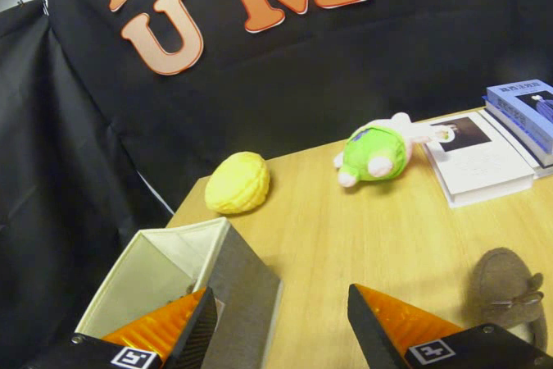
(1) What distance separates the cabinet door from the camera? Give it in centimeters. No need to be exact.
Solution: not found
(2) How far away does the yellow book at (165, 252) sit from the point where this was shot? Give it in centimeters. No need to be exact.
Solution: not visible
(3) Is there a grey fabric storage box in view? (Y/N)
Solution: Y
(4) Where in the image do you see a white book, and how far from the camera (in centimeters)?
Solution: (478, 161), 38 cm
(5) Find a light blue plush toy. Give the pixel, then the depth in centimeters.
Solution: not in view
